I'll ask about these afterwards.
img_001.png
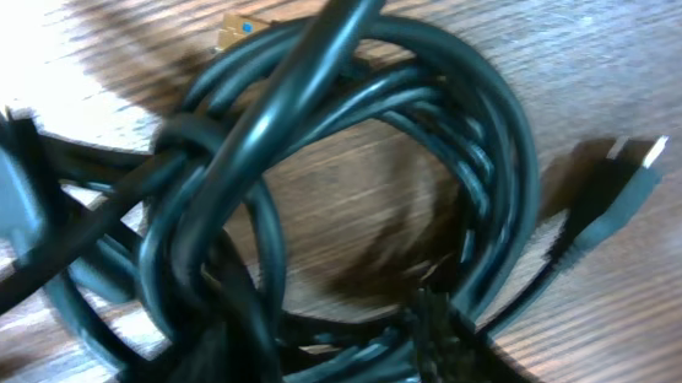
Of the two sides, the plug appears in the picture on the right.
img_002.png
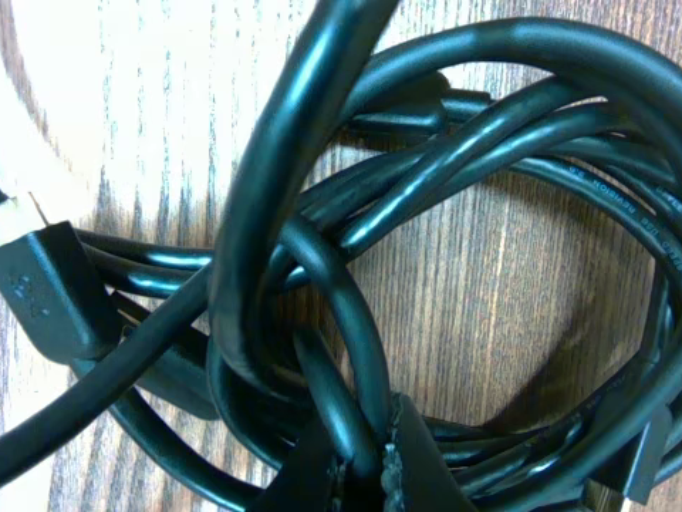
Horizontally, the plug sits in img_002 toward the left.
